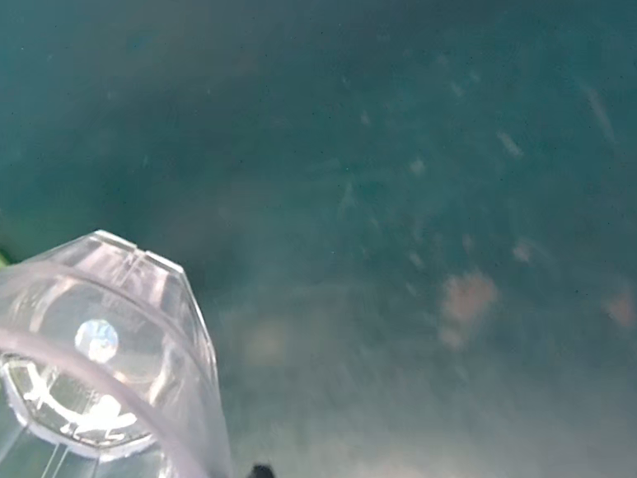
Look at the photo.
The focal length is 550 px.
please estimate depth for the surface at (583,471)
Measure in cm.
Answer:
I'd estimate 19.1 cm.
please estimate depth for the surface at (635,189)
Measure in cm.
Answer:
I'd estimate 17.8 cm.
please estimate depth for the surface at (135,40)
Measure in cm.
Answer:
I'd estimate 18.8 cm.
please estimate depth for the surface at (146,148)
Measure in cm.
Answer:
I'd estimate 19.3 cm.
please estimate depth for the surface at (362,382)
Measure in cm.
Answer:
I'd estimate 19.5 cm.
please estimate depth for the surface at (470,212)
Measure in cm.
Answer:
I'd estimate 18.4 cm.
